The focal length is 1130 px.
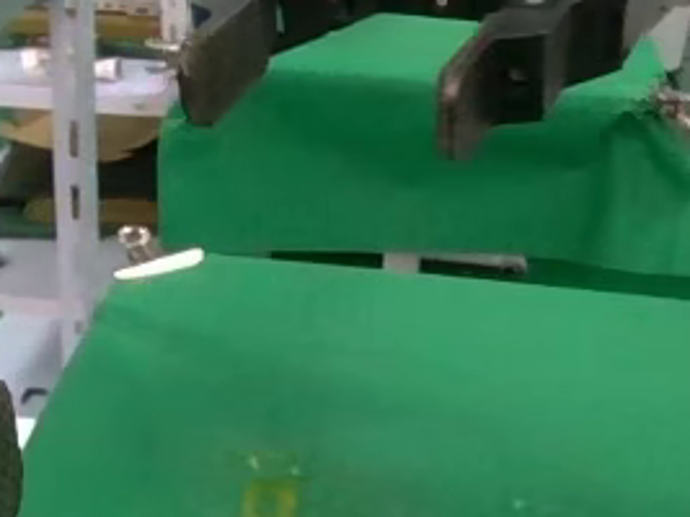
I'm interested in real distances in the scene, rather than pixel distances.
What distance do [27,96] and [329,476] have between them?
3.124ft

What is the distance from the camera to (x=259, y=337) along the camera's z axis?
815 mm

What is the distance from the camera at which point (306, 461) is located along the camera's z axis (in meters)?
0.702

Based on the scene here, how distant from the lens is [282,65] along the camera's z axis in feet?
4.265

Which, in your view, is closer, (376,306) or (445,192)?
(376,306)

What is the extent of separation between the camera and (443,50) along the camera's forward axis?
137.3 cm

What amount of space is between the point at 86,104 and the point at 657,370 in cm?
44.9

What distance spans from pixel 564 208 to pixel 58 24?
770 millimetres

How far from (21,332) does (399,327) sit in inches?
52.84

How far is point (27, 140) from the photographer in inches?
70.87

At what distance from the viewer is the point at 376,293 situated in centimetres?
88.1

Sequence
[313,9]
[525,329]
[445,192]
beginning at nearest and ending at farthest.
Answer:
[313,9], [525,329], [445,192]

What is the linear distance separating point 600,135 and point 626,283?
188 mm

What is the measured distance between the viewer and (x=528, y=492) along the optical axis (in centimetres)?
69.5

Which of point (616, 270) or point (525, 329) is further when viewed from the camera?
point (616, 270)

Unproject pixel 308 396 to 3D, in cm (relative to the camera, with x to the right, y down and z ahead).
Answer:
(-2.5, 9.5, 75.9)

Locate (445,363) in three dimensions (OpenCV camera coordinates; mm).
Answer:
(71, 76, 809)

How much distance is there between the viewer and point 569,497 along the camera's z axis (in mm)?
691

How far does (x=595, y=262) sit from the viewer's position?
4.538ft

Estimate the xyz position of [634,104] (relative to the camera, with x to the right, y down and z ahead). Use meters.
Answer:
(0.325, -0.172, 1.303)

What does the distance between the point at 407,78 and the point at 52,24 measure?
2.019ft

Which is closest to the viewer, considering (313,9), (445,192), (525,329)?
(313,9)
